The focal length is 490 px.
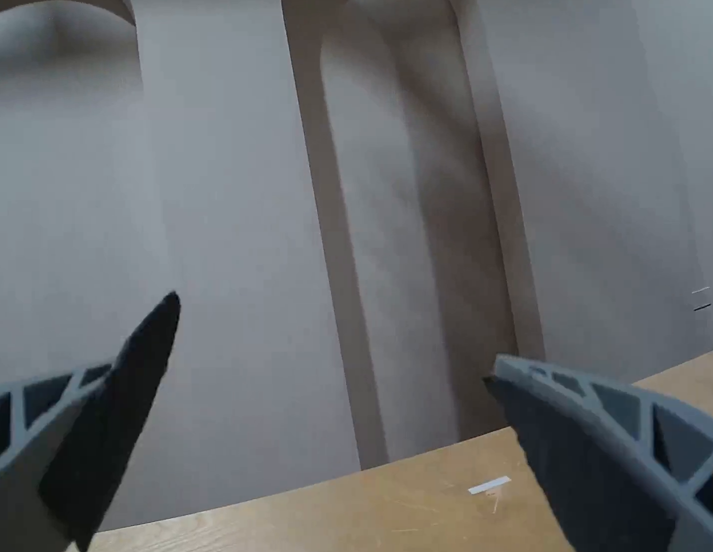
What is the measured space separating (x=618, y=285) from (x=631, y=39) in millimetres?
1108

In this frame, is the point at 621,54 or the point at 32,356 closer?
the point at 32,356

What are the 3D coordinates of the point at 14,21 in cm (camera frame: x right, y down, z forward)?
(-120.5, -88.0, 144.7)

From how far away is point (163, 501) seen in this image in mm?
1669

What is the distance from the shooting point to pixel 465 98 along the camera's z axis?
1988 millimetres

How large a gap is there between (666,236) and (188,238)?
1.98m

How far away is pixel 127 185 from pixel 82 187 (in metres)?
0.15

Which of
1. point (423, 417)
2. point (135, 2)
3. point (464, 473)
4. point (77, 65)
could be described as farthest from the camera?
point (423, 417)

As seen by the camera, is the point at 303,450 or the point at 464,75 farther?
the point at 464,75

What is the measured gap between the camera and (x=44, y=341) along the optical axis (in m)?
1.54

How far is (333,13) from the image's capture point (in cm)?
180.4

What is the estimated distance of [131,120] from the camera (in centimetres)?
159.0

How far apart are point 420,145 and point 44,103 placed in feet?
4.60

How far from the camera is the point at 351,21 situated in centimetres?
182.8

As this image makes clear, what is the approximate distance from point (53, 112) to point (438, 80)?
4.849ft

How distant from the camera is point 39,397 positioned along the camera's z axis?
82 mm

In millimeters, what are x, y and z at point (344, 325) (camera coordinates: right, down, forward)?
(-43, 196, 1852)

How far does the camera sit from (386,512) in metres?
0.47

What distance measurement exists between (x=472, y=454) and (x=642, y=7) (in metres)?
2.73

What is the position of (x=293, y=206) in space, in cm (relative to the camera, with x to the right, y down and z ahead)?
(-20.7, -22.2, 159.3)

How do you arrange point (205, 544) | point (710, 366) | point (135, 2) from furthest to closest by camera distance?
point (135, 2) → point (710, 366) → point (205, 544)

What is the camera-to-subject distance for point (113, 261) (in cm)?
159.4

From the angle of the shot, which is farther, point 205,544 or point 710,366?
point 710,366
